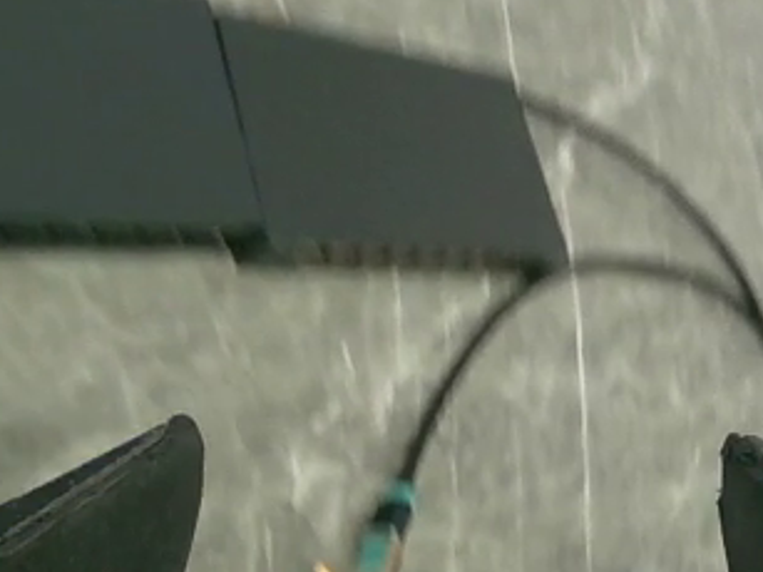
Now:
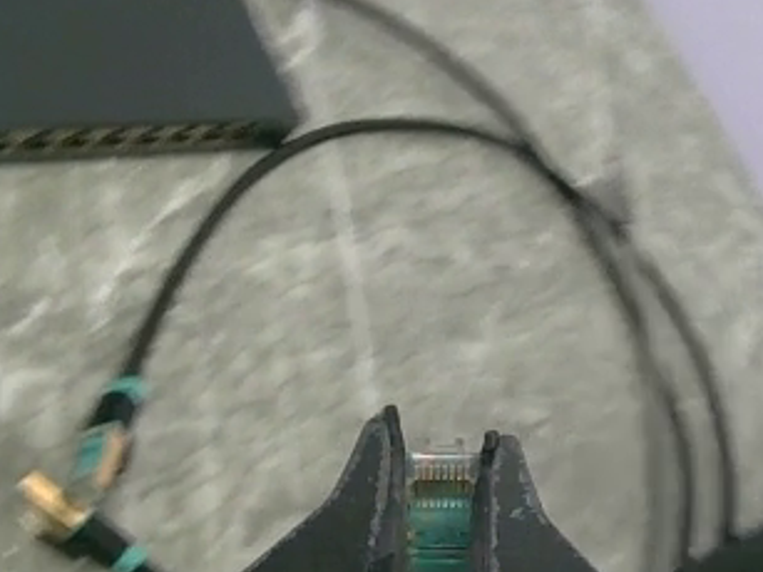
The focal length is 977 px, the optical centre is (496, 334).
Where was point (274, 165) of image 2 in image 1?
[528, 294]
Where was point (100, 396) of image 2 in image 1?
[378, 498]
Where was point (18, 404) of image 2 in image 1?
[310, 495]
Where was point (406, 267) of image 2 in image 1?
[628, 402]
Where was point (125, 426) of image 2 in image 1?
[400, 531]
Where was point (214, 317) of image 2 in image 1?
[470, 433]
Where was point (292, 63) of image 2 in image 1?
[555, 198]
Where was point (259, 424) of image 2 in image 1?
[497, 540]
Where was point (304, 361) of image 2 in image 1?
[538, 484]
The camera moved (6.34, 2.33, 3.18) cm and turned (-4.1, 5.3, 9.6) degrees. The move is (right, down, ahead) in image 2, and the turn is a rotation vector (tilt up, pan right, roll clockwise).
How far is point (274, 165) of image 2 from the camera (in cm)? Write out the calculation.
Same point in image 1: (528, 294)
Lens distortion: small
With the camera's turn undone = (528, 294) rotated by (4.1, -5.3, -9.6) degrees = (425, 227)
Shift in x = 425 - 274 = 151 px
Pixels from centre = 425 - 496 = -71 px
Depth = (focal length * move right - pixels from centre * move ahead) / shift = (977 * 6.34 - (-71) * 3.18) / 151 = (6194.18 - (-225.78)) / 151 = 6419.96 / 151 = 42.5 cm
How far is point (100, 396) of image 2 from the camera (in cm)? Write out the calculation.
Same point in image 1: (378, 498)
Lens distortion: small
With the camera's turn undone = (378, 498) rotated by (4.1, -5.3, -9.6) degrees = (311, 454)
Shift in x = 311 - 100 = 211 px
Pixels from centre = 311 - 496 = -185 px
Depth = (focal length * move right - pixels from centre * move ahead) / shift = (977 * 6.34 - (-185) * 3.18) / 211 = (6194.18 - (-588.3)) / 211 = 6782.48 / 211 = 32.1 cm
